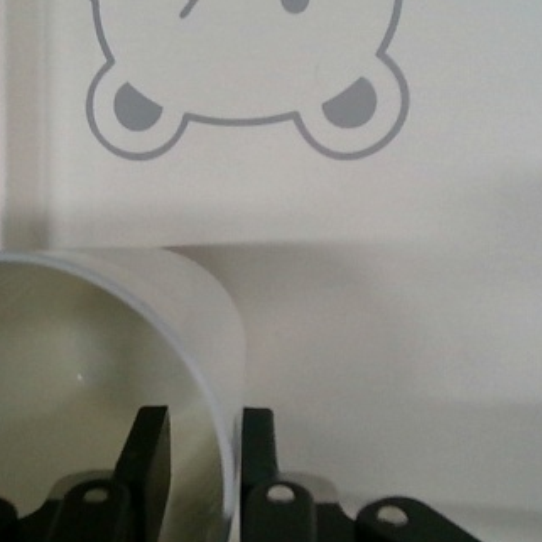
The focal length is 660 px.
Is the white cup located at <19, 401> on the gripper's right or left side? Left for the white cup located at <19, 401>.
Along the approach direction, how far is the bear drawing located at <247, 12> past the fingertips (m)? 0.034 meters forward.
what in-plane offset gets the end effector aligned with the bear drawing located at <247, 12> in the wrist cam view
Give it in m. Shift it 0.011 meters to the right and 0.120 meters up.
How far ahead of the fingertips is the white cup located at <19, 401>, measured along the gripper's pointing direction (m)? Around 0.018 meters forward.
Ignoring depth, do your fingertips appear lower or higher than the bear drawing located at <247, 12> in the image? The fingertips are lower in the image.
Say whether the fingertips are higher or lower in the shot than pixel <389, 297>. In the shot, the fingertips appear lower than pixel <389, 297>.
